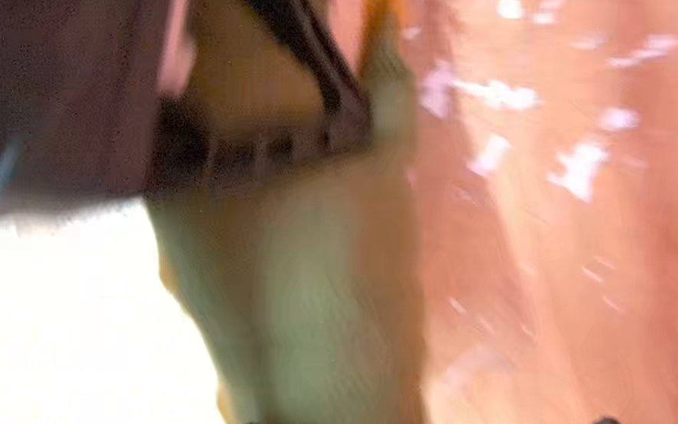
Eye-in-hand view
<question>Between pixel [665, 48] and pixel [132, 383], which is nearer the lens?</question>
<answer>Pixel [665, 48]</answer>
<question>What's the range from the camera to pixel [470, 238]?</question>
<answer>About 17 cm</answer>
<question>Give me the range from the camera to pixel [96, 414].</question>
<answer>About 19 cm</answer>
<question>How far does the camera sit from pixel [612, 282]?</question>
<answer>About 17 cm</answer>
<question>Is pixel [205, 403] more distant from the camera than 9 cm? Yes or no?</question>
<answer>Yes</answer>
